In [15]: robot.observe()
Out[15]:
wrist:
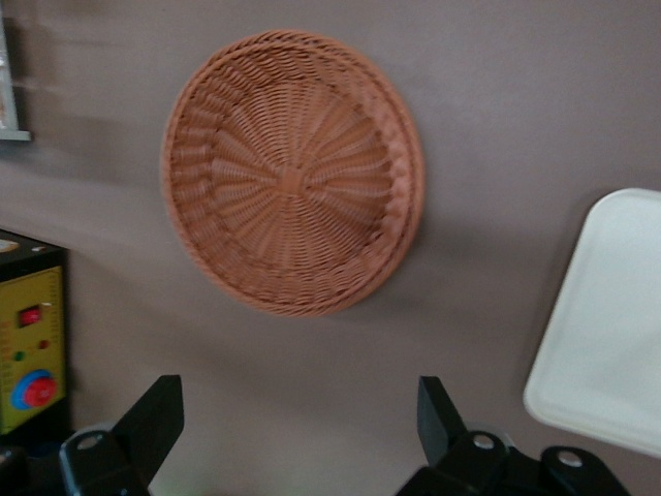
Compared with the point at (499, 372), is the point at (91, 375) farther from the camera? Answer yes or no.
yes

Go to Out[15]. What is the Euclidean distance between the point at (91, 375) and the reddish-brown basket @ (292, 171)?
~486 millimeters

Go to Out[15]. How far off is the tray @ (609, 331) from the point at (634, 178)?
~156 millimeters

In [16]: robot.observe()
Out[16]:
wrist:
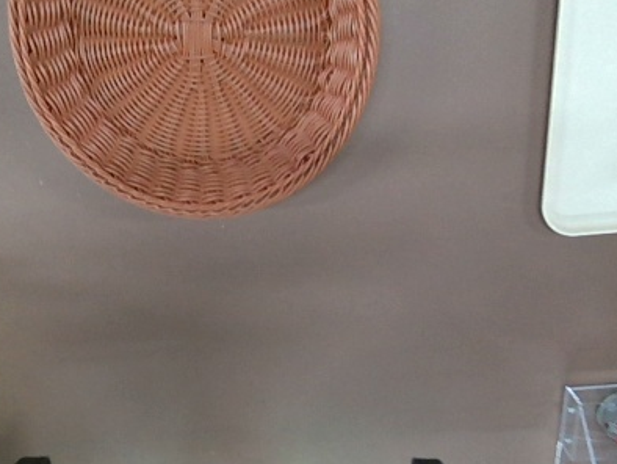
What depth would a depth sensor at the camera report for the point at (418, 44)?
~544 millimeters

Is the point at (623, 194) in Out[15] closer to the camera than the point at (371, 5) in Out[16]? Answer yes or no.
yes

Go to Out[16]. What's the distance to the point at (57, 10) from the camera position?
~501 millimeters

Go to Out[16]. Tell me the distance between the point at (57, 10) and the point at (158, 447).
~470 millimeters

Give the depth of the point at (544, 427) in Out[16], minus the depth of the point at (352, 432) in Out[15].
154 millimeters

